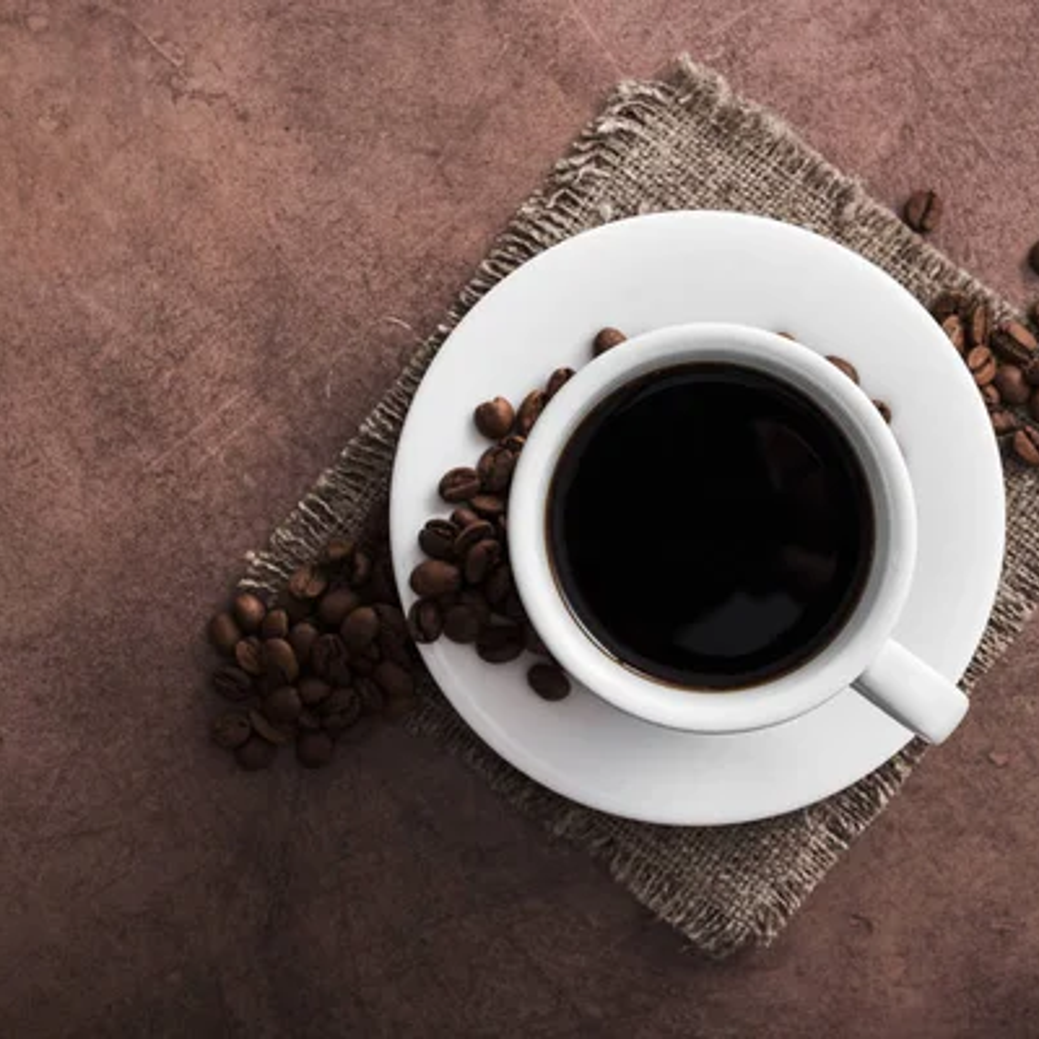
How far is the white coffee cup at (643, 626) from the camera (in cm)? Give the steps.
Edges: (505, 530), (916, 530)
Real size ≈ 8.9 cm
Size in the image = 916 - 505 = 411 px
Focal length ≈ 2280 px
Depth = focal length × real size / size in the image = 2280 × 8.9 / 411 = 49.4 cm
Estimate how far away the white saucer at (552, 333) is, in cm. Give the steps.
Edges: (388, 518), (1004, 518)
Real size ≈ 14.3 cm
Size in the image = 1004 - 388 = 616 px
Depth = focal length × real size / size in the image = 2280 × 14.3 / 616 = 52.9 cm
